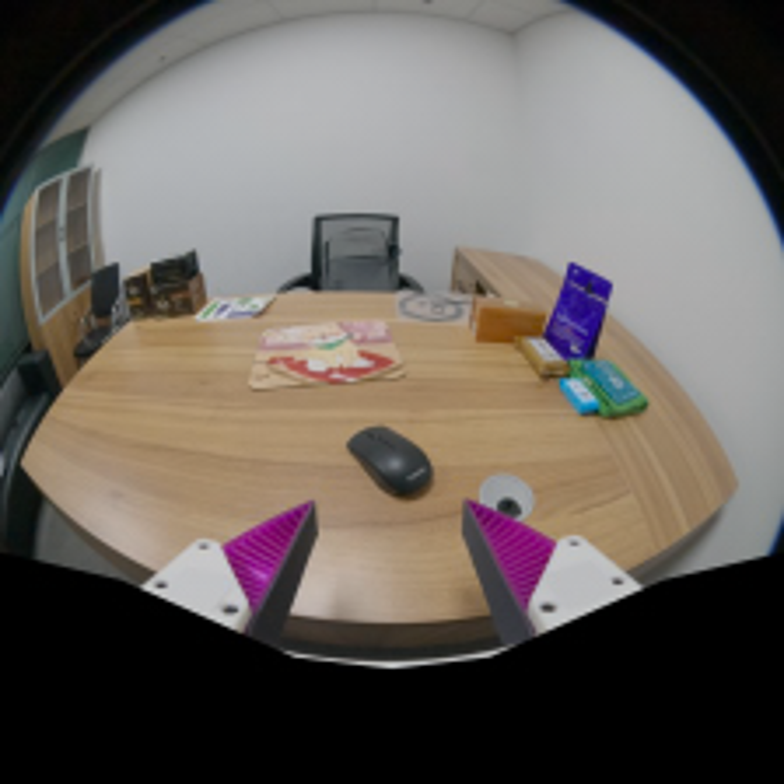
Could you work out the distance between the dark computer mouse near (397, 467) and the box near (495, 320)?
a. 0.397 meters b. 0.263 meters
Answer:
a
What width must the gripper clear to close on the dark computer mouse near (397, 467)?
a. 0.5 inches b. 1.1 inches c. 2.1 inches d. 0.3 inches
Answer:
c
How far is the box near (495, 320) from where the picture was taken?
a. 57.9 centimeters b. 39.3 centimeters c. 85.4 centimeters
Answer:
a
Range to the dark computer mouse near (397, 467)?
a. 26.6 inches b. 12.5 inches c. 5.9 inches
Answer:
b
